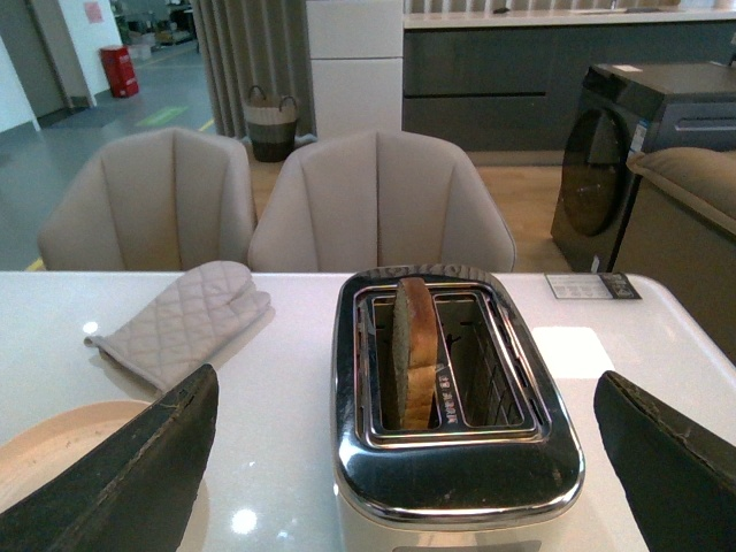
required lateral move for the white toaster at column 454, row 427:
Right
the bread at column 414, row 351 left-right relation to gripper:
Right
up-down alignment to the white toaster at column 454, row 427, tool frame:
15.3 cm down
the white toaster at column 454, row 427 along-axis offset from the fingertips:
12.7 cm
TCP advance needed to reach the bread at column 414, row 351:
16.3 cm
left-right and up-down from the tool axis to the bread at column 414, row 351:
2.2 cm right, 12.2 cm down
